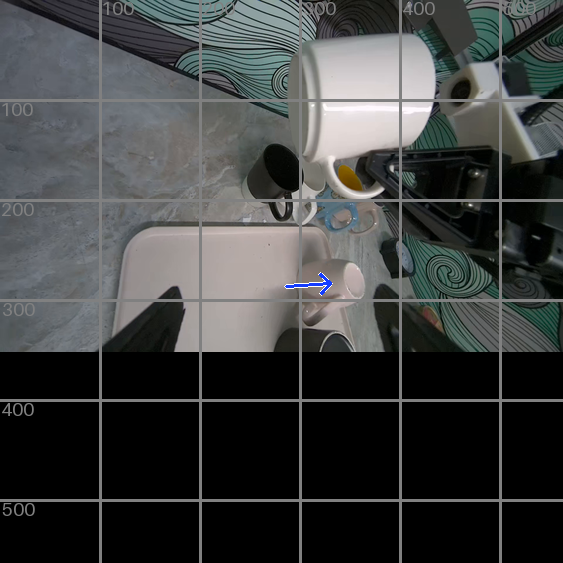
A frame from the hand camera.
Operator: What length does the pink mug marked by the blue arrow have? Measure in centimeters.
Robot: 12.7
